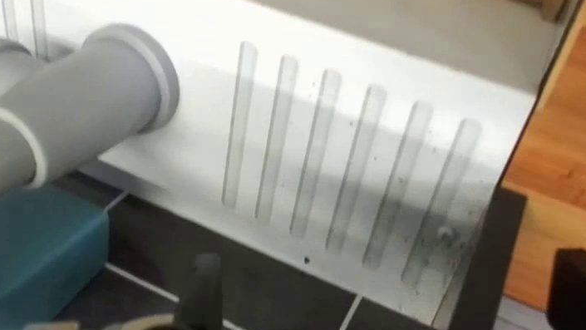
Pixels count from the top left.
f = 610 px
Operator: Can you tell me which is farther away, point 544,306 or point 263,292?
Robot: Point 263,292
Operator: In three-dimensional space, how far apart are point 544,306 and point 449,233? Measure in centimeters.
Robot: 5 cm
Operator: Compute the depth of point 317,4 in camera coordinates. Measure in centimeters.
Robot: 25 cm
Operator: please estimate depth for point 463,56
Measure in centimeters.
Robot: 23 cm
